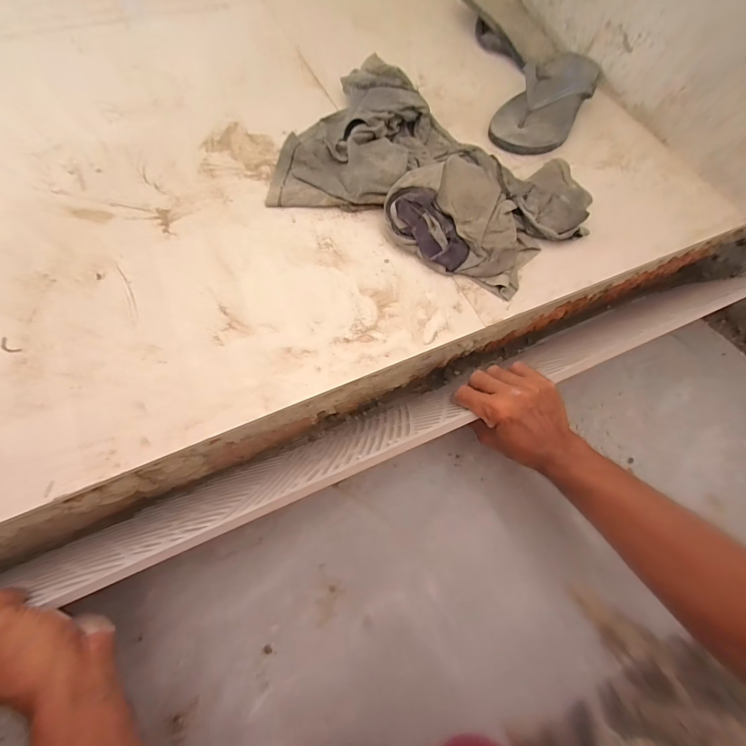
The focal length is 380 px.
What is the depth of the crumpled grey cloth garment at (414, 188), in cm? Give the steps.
Endpoints: (310, 127), (585, 235)
Actual span ≈ 38.5 cm
Span in pixels = √((585 − 310)² + (235 − 127)²) = 295 px
Distance = focal length × actual span ÷ span in pixels = 380 × 38.5 ÷ 295 = 49.6 cm
